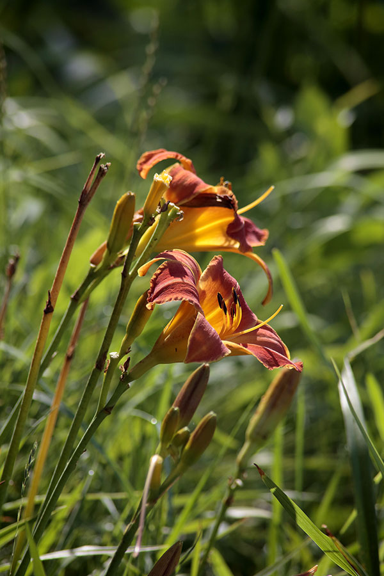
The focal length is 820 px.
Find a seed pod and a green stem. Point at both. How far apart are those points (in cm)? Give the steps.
Seed pod: at (191, 394), depth ≈ 49.0 cm
Green stem: at (98, 365), depth ≈ 45.2 cm
Difference across the image ≈ 5.6 cm
Depth difference = 49.0 - 45.2 = 3.8 cm
Straight-line distance = sqrt(difference across the image^2 + depth difference^2) = sqrt(5.6^2 + 3.8^2) = 6.8 cm
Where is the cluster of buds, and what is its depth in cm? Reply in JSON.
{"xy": [182, 433], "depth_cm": 48.1}
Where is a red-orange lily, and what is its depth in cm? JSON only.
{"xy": [203, 214], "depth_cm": 51.9}
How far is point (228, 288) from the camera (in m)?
0.492
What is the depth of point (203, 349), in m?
0.425
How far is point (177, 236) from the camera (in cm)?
51.0
